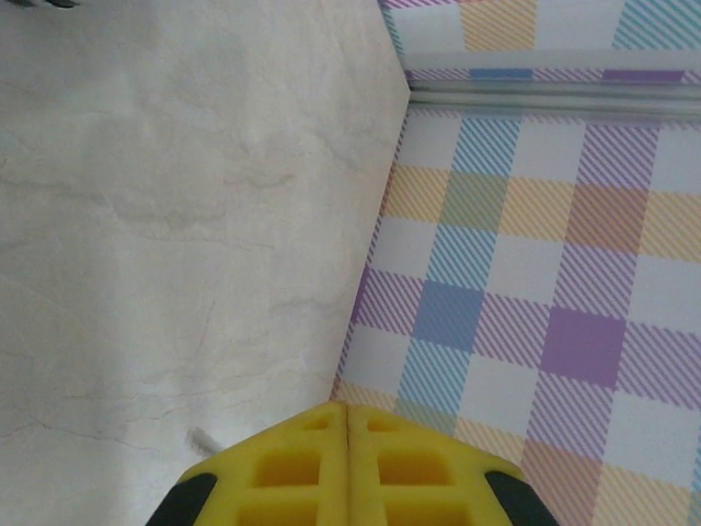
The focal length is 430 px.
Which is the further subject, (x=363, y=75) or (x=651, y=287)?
(x=651, y=287)

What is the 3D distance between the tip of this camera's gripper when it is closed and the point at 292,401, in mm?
417

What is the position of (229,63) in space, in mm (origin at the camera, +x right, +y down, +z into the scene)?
(-80, -140, 298)

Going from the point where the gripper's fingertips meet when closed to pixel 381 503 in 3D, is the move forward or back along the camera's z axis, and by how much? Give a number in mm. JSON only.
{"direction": "back", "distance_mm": 36}

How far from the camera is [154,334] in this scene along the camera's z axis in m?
0.283

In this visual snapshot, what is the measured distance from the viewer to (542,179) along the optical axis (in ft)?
2.010

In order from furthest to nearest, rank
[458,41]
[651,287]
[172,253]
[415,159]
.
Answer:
[415,159] → [458,41] → [651,287] → [172,253]

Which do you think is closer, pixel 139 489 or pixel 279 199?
pixel 139 489

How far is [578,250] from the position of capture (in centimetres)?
57.7

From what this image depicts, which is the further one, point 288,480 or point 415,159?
point 415,159

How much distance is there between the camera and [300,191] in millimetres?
417

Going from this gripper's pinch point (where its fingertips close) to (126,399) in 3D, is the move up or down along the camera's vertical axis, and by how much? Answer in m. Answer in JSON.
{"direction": "down", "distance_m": 0.051}

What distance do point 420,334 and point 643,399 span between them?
0.283 meters

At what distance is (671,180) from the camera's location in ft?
1.821

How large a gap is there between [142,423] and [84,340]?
83 mm

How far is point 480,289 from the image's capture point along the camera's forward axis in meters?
0.612

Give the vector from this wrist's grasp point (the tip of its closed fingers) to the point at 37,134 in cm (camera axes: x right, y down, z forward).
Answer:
(-14.2, -9.5, 10.3)

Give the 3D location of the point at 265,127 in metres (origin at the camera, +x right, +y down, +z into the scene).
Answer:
(-0.064, -0.111, 0.348)

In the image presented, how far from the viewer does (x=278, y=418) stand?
46.1 centimetres

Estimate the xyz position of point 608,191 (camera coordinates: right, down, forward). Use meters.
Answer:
(0.359, -0.099, 0.579)

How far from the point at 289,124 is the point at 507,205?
0.378m

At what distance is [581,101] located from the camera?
59.4cm

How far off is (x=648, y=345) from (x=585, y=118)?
1.052 feet

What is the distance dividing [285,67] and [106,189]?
0.628 ft

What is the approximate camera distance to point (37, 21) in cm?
18.8

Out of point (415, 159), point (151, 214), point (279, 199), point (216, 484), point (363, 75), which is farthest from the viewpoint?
point (415, 159)

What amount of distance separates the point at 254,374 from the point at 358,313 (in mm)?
284
